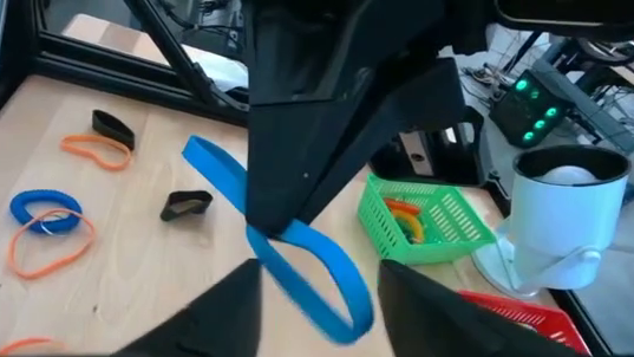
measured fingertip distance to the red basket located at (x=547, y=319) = 43 cm
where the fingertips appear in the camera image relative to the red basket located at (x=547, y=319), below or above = above
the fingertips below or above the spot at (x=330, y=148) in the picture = below
